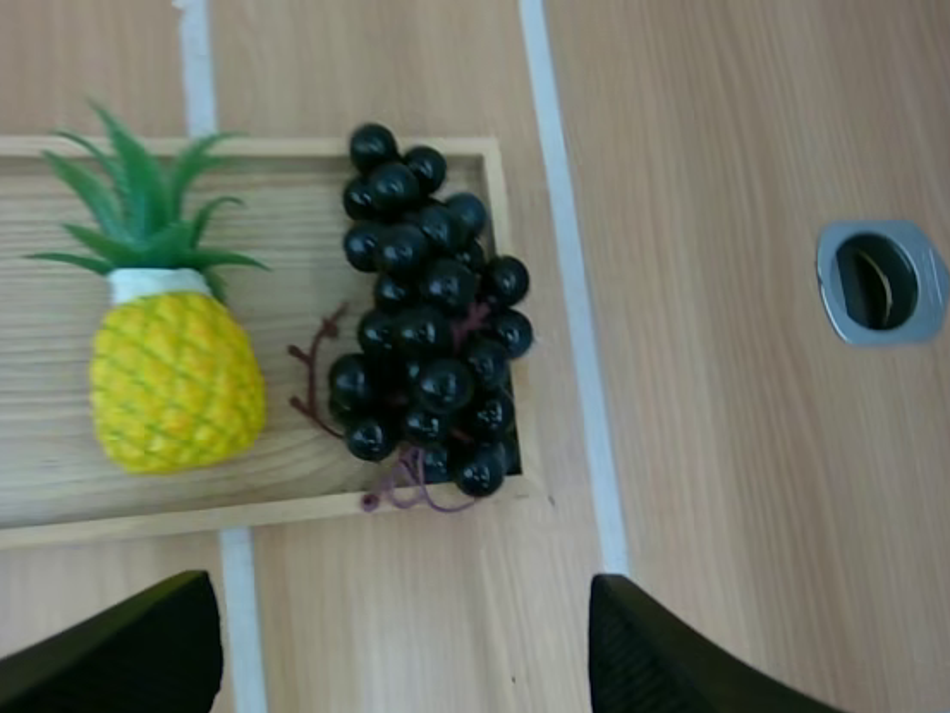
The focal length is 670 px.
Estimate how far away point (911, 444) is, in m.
0.351
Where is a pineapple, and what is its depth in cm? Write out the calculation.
Position in the image: (177, 385)
Edges: (102, 109), (206, 465)
Span in pixels = sqrt((206 - 102)^2 + (465 - 109)^2) = 371 px
True span: about 12.7 cm
Depth = focal length * true span / span in pixels = 670 * 12.7 / 371 = 22.9 cm
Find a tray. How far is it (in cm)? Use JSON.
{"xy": [18, 471], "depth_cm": 25.7}
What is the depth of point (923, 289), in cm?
36.3
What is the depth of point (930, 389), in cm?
35.7
